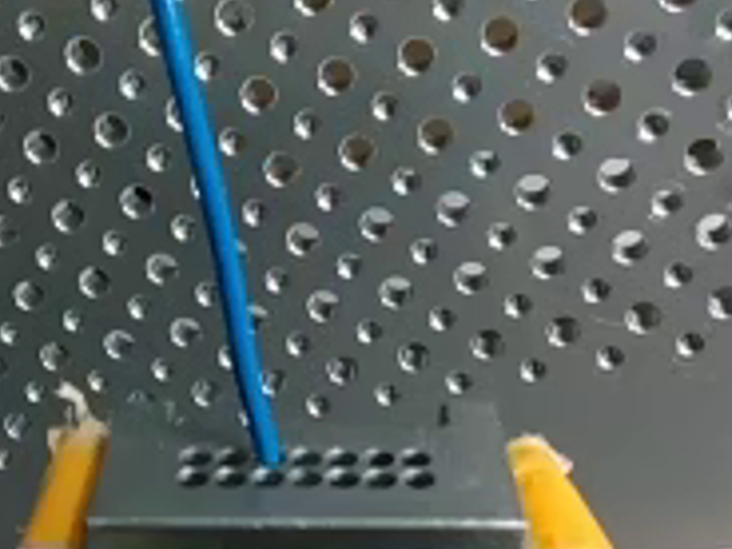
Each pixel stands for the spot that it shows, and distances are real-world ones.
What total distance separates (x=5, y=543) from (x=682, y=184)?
222 millimetres

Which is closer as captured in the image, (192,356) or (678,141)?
(678,141)

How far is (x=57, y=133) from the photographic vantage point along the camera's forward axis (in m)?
0.30

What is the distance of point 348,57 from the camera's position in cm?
28.1

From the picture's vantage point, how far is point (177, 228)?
1.009ft

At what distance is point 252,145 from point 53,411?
10.2cm

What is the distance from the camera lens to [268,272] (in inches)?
12.17

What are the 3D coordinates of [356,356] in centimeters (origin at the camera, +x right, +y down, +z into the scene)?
(-0.3, 2.2, 31.6)

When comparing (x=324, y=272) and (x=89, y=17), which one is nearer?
(x=89, y=17)

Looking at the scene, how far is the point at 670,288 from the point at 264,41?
11.5 centimetres

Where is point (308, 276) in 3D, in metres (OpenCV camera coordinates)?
(-0.015, 0.001, 0.307)

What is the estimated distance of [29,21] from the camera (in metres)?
0.29

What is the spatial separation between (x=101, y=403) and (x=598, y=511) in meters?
0.14

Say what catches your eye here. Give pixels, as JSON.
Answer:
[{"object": "grey multi-hole connector", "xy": [300, 535]}, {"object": "blue cable", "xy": [196, 125]}]

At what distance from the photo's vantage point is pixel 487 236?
29.7cm

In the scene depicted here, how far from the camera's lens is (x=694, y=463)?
31.9cm

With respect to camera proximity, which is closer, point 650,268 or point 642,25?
point 642,25

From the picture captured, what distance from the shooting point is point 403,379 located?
0.32m
